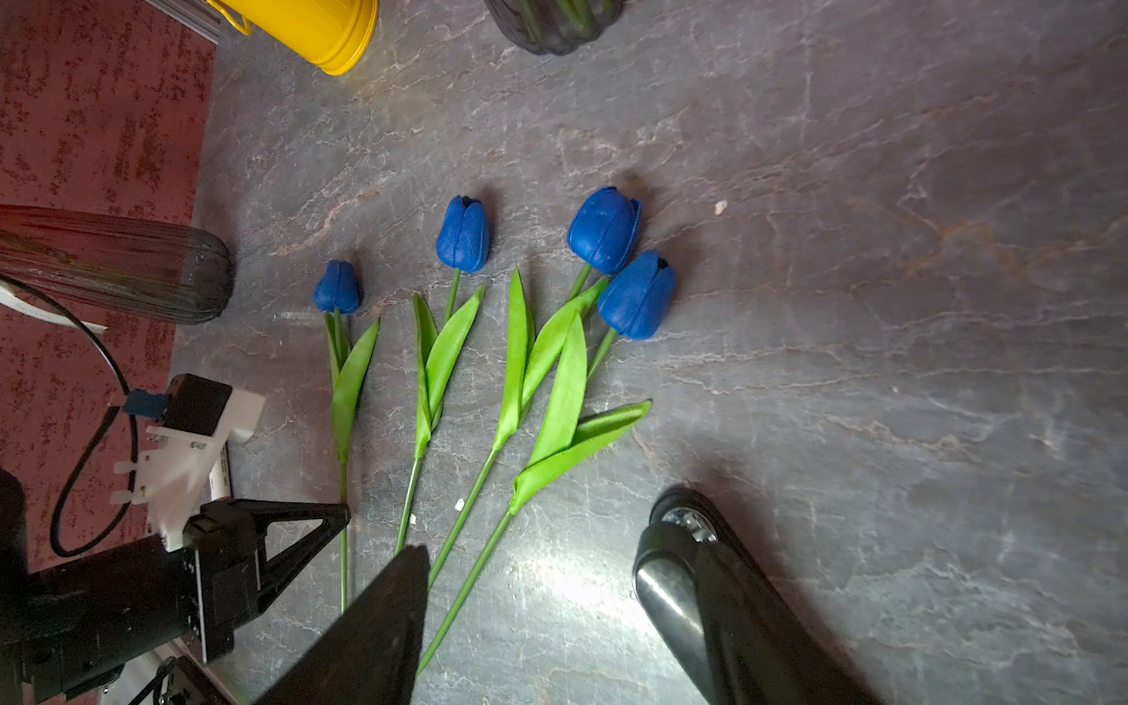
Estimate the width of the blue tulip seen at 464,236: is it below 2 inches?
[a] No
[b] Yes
b
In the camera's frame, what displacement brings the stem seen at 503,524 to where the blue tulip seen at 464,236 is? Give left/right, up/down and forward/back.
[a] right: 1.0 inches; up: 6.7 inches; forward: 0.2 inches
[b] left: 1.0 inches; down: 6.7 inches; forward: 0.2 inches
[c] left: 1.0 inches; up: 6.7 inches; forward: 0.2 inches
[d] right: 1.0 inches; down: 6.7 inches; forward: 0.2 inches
c
